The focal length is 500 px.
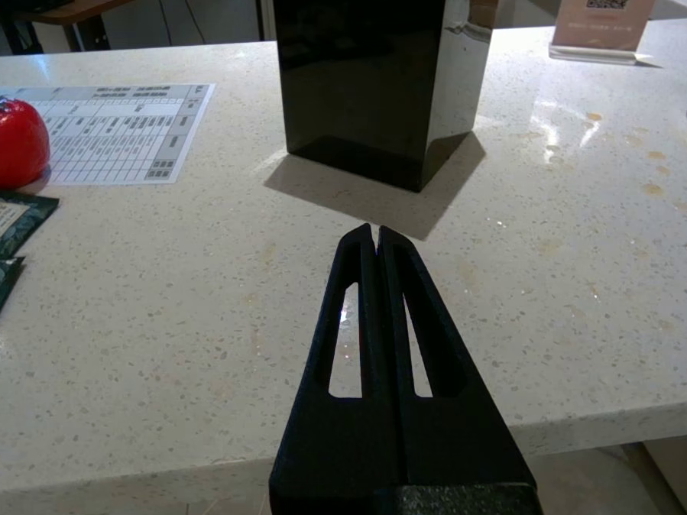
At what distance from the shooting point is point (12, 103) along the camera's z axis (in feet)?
1.279

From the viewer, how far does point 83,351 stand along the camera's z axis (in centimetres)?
28.1

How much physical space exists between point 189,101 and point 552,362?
1.460ft

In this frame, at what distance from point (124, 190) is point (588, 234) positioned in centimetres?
36.5

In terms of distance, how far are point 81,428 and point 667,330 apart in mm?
335

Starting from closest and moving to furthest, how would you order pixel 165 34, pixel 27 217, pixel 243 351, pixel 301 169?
pixel 243 351
pixel 27 217
pixel 301 169
pixel 165 34

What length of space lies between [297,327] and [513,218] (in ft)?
0.639

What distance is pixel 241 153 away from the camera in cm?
45.6

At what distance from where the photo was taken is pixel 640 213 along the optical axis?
394 mm

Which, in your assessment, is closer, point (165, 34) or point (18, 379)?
point (18, 379)

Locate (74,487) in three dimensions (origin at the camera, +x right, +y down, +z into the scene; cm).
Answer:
(-12.6, 10.7, 22.6)

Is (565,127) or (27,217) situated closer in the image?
(27,217)

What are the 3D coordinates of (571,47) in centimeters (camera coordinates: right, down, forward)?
(29.0, -26.8, 65.3)

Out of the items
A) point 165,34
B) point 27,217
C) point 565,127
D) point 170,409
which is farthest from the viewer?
point 165,34

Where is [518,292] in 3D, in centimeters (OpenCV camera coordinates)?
(11.2, 2.3, 32.6)

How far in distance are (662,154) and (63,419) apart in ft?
1.693

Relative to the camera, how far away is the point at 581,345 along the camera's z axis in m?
0.293

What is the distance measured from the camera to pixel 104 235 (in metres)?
0.361

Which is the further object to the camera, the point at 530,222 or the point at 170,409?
the point at 530,222

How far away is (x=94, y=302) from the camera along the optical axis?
1.021ft

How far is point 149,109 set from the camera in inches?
20.52

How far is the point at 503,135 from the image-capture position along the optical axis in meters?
0.490

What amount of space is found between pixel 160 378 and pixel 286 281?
0.099m
